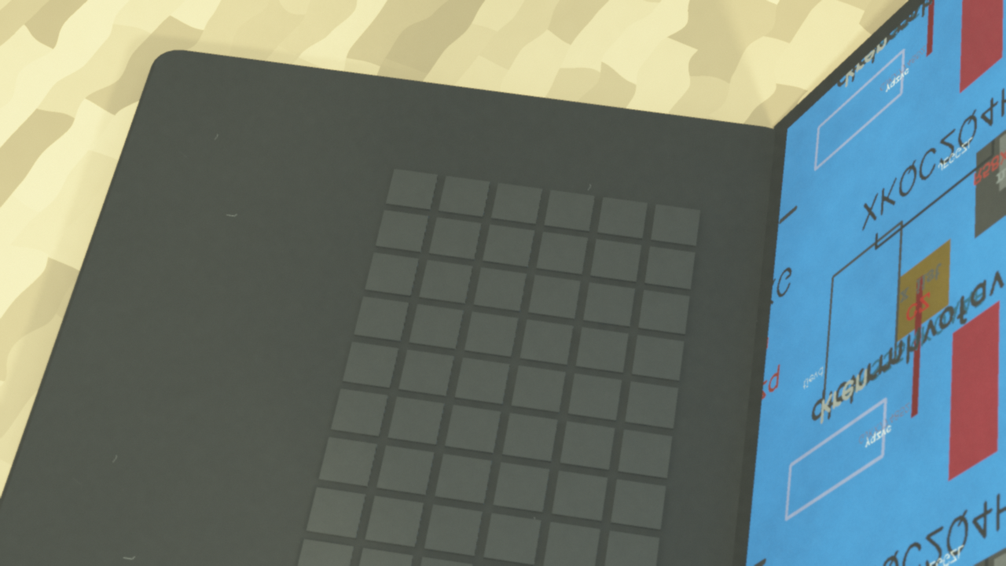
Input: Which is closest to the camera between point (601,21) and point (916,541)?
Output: point (916,541)
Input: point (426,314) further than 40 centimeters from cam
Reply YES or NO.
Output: YES
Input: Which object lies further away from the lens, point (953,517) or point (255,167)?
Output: point (255,167)
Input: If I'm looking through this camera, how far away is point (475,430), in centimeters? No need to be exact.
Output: 64
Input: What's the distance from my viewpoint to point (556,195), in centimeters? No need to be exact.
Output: 70
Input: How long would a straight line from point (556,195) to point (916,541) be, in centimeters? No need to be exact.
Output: 22
